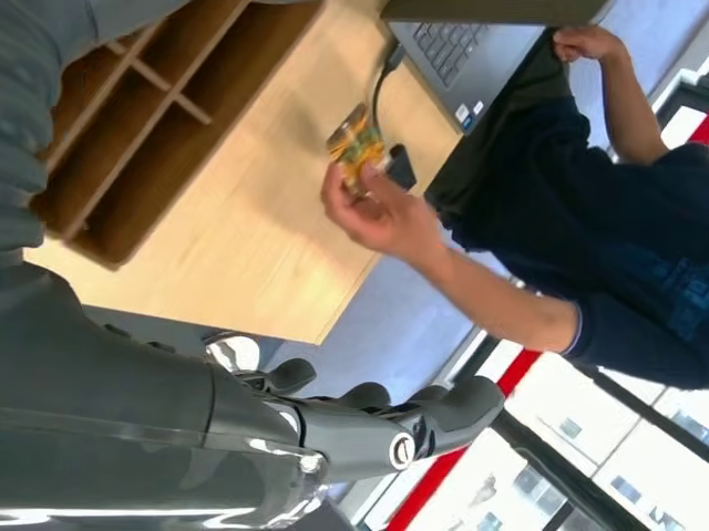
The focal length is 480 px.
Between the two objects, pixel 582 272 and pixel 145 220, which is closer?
pixel 145 220

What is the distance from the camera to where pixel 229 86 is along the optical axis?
0.263 meters

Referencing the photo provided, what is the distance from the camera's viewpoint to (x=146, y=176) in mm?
268

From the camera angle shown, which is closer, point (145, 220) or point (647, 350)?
point (145, 220)

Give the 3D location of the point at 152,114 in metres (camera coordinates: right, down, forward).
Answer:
(-0.105, -0.078, 0.243)

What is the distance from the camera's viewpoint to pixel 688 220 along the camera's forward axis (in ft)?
2.293

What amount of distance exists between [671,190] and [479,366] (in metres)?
2.910

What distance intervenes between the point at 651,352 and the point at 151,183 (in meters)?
0.666

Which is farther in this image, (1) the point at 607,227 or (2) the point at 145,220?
(1) the point at 607,227

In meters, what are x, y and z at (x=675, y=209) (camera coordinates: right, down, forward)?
(0.470, -0.082, 0.713)

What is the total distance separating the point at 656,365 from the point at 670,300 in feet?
0.308

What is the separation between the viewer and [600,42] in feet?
2.719

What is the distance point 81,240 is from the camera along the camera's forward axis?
0.256 m

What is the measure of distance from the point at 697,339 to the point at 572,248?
20.7 centimetres

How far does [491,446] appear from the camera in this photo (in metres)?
3.152

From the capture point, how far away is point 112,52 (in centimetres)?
23.3

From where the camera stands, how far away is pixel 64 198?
250mm

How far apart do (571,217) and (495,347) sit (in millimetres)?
2865

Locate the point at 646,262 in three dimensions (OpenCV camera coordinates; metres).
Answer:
(0.422, -0.004, 0.702)

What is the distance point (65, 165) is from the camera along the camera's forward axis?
0.260 meters

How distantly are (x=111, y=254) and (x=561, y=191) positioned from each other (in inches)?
28.83
